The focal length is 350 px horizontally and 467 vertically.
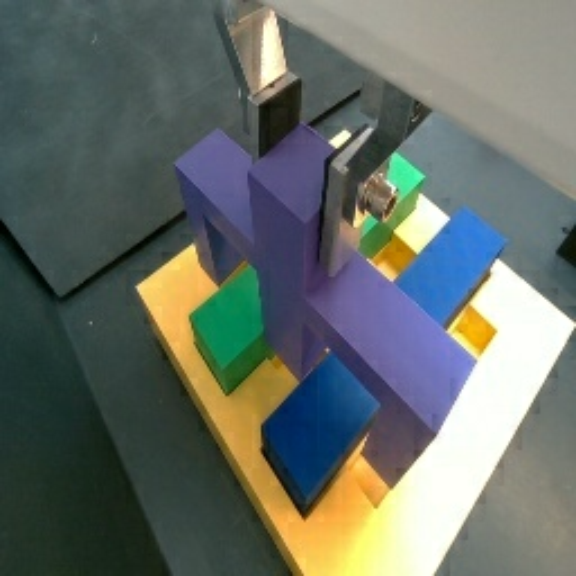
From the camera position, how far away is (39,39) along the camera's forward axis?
298 millimetres

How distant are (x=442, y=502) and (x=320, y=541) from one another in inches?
2.82

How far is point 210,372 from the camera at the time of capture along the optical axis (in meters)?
0.235

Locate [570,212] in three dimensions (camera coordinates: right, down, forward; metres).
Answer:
(0.315, -0.064, 0.381)

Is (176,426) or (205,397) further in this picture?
(176,426)

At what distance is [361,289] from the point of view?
0.150m

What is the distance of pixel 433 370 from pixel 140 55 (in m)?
0.340

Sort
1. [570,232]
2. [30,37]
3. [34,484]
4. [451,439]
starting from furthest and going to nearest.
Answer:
[570,232]
[30,37]
[451,439]
[34,484]

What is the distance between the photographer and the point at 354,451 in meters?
0.204

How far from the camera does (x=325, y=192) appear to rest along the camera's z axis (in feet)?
0.393

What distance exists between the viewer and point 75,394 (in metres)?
0.256

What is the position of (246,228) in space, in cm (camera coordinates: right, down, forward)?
(-1.6, -2.2, 16.6)

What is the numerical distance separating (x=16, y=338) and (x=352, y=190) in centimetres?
23.4

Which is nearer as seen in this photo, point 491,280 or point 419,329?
point 419,329

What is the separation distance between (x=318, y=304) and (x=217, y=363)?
0.087 m

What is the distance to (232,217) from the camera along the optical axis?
6.67 inches

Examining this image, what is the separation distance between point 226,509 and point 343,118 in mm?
374

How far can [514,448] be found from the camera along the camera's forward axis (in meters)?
0.265

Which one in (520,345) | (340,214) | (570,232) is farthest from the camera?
(570,232)

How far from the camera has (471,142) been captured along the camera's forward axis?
437mm

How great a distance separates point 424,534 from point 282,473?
0.267ft

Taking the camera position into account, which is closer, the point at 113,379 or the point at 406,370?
the point at 406,370

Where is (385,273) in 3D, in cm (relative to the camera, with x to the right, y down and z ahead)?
(9.1, -1.1, 30.6)
